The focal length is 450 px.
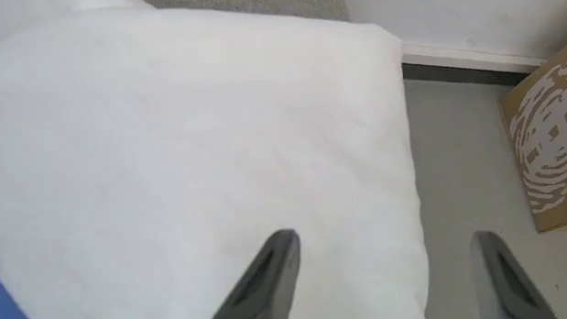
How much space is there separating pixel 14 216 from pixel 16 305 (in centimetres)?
2.8

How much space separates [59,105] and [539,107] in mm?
669

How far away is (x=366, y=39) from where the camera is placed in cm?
19.5

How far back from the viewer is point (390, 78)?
190 mm

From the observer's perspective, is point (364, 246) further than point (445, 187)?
No

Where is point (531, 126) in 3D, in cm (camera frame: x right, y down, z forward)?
(39.2, -5.6, 66.6)

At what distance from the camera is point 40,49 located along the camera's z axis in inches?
7.02

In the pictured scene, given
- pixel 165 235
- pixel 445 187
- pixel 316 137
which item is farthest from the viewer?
pixel 445 187

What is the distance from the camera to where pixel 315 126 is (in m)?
0.179

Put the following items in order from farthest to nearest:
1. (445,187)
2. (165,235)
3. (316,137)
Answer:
(445,187)
(316,137)
(165,235)

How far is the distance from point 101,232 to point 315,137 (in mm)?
79

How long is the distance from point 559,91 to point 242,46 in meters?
0.594

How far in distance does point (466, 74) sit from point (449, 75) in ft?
0.106

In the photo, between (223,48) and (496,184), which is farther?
(496,184)

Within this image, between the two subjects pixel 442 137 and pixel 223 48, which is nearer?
pixel 223 48

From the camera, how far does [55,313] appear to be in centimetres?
15.4

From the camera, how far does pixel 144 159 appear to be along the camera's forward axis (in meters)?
0.167

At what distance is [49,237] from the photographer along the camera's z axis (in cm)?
15.9

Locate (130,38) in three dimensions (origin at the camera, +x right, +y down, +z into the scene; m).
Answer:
(-0.054, -0.043, 0.181)

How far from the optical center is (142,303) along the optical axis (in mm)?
150

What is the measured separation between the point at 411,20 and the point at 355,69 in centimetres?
44.8

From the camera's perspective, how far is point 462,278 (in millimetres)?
604

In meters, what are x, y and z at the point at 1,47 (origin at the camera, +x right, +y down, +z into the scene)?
(-0.094, -0.038, 0.177)
